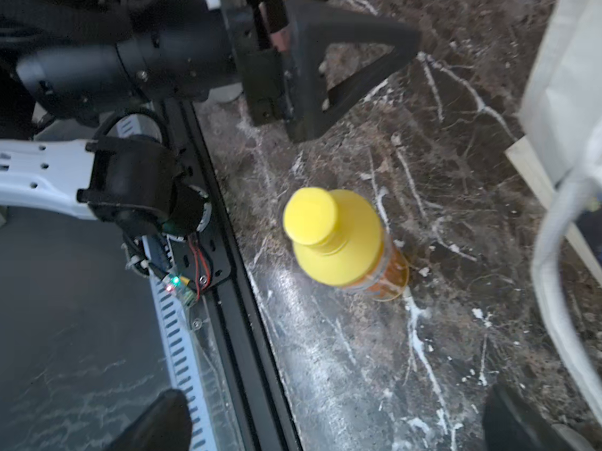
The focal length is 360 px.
Q1. Give the distance from the end effector fingertips to the upright orange bottle at <343, 246>.
A1. Roughly 9.9 cm

